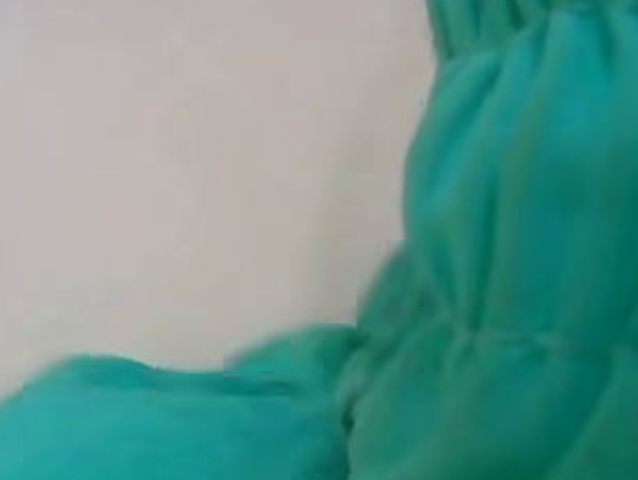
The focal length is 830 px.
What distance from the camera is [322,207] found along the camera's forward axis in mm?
309

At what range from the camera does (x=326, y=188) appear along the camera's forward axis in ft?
1.040

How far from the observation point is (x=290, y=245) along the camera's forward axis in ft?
0.977

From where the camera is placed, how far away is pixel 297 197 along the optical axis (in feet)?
1.038

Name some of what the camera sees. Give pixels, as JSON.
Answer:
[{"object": "gathered waistband", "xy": [611, 90]}]

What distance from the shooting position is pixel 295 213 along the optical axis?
31.0 centimetres

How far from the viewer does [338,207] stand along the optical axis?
0.308 m
